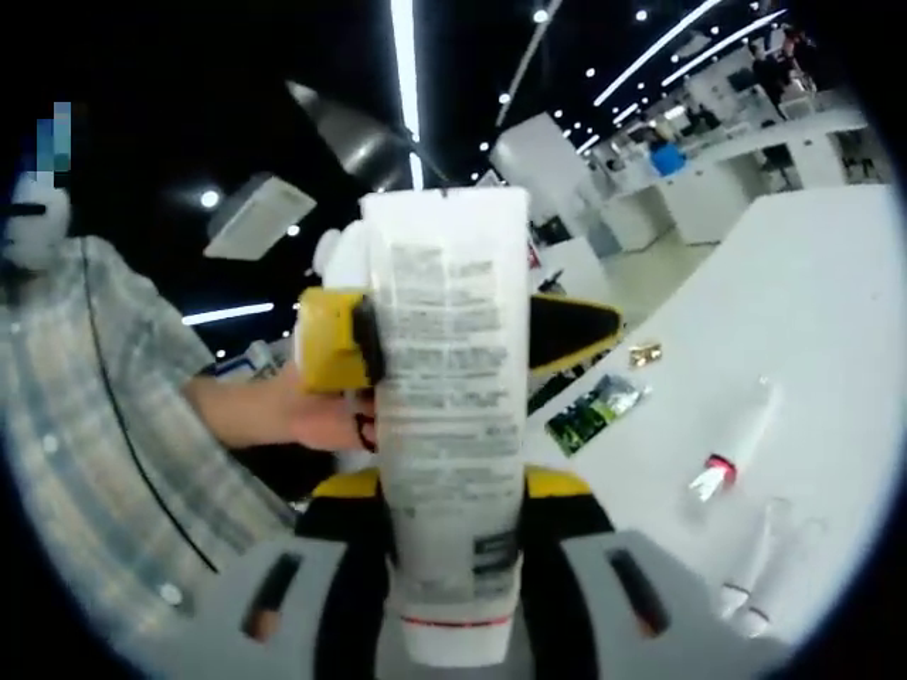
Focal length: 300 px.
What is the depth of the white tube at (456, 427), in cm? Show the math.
Actual size ≈ 4.1 cm
Edge pixels: (378, 429), (524, 427)
Size in pixels = sqrt((524 - 378)^2 + (429 - 427)^2) = 146 px
Depth = focal length * actual size / size in pixels = 300 * 4.1 / 146 = 8.4 cm
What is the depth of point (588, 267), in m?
1.877
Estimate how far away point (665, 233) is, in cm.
287.1
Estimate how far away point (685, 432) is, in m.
0.259
